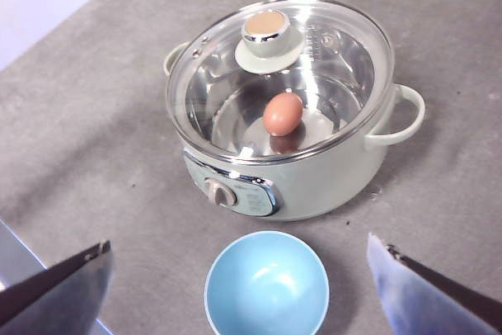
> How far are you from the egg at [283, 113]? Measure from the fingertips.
315 millimeters
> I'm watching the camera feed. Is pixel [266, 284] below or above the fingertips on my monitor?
below
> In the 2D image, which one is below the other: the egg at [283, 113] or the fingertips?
the fingertips
